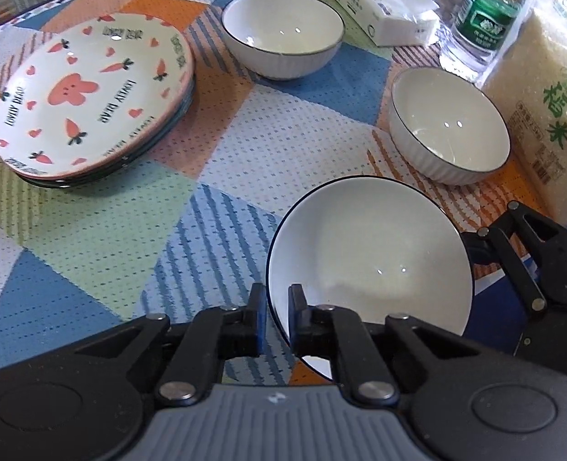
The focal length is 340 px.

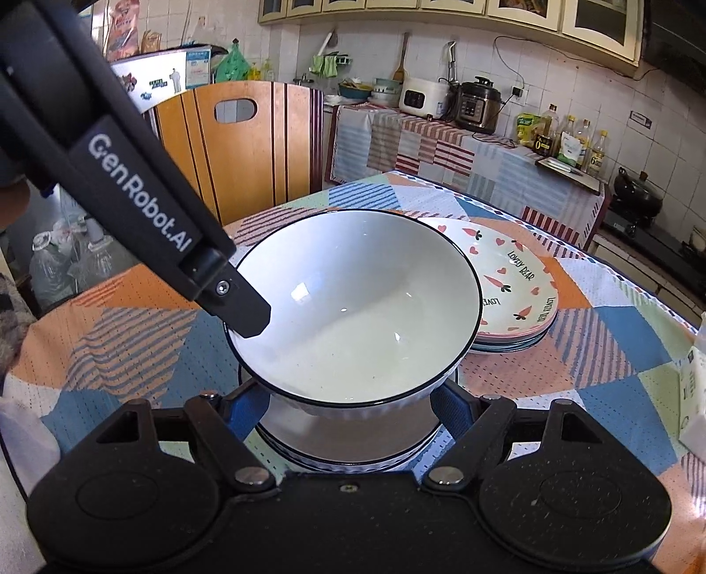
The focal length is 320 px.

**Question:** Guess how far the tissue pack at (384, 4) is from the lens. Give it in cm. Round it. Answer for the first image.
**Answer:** 32 centimeters

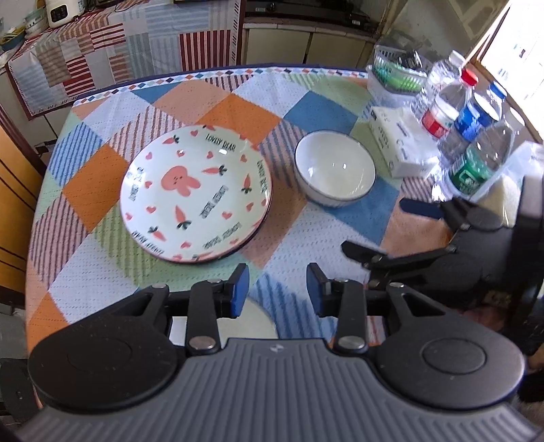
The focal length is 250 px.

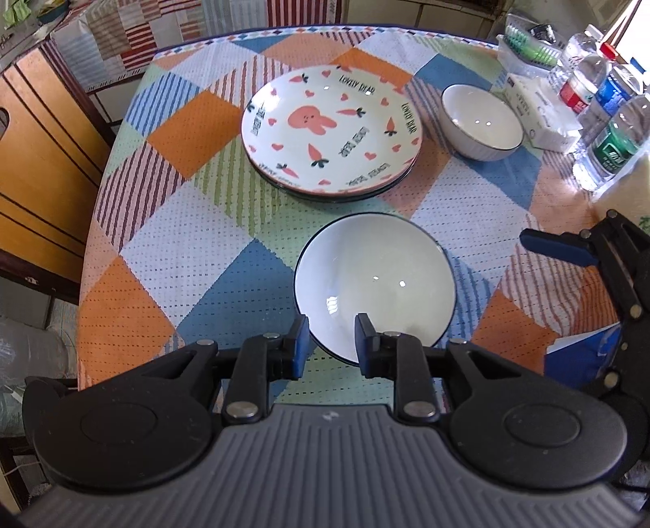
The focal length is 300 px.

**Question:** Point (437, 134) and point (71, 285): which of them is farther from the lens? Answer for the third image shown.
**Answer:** Point (437, 134)

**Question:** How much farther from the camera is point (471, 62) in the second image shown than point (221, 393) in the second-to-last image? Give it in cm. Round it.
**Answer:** 123 centimeters

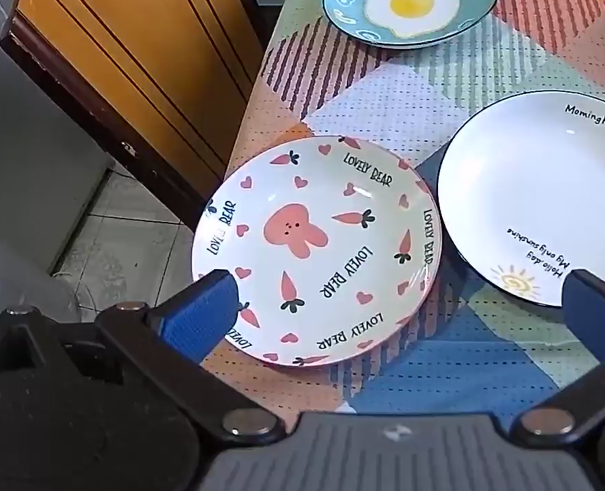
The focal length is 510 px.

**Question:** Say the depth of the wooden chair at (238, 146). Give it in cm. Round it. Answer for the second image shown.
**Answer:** 58 centimeters

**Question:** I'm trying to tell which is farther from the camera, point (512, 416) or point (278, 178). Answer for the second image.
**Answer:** Point (278, 178)

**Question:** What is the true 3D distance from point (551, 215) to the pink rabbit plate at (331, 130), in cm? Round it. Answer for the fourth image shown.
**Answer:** 31 centimeters

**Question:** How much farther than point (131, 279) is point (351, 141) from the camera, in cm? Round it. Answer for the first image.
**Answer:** 6 centimeters

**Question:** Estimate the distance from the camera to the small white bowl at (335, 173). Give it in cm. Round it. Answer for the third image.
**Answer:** 37 centimeters

